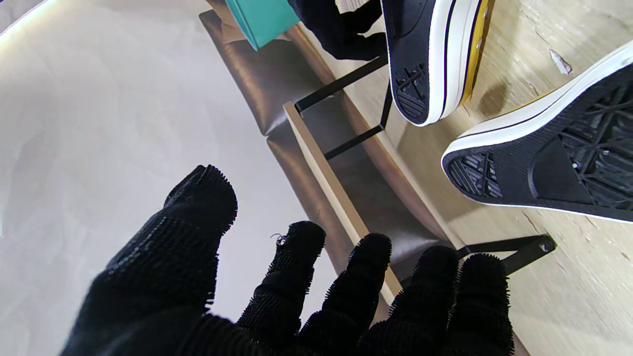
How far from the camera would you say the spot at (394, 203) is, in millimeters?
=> Approximately 547 millimeters.
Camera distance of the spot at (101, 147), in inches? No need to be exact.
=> Approximately 25 inches.
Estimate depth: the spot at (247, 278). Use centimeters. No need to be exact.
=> Approximately 53 centimeters.
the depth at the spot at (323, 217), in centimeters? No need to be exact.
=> Approximately 56 centimeters.
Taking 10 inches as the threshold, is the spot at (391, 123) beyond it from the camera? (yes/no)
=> Yes.
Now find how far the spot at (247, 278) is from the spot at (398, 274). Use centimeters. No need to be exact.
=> Approximately 29 centimeters.
